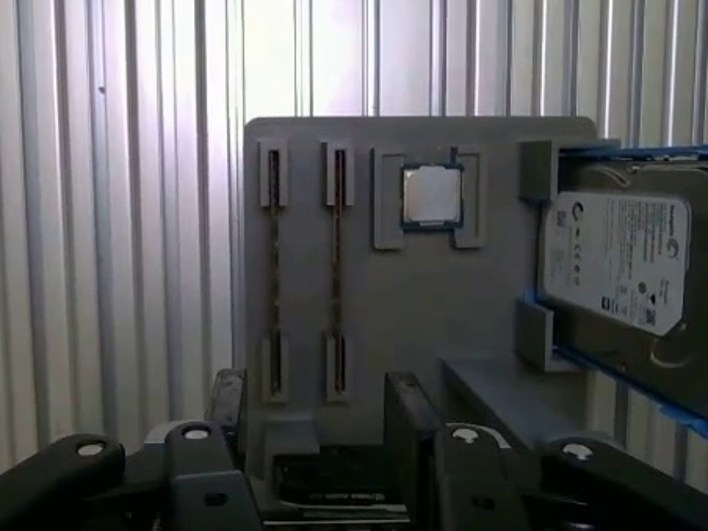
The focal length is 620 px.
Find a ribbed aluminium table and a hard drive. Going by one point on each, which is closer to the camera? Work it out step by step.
Ribbed aluminium table: at (5, 234), depth ~ 35.7 cm
Hard drive: at (630, 281), depth ~ 27.5 cm
Compare the depths: 27.5 < 35.7
Closer to the camera: hard drive
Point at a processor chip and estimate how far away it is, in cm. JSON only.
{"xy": [433, 198], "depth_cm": 34.4}
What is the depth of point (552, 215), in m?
0.338
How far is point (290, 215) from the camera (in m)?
0.351
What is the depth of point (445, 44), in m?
0.355
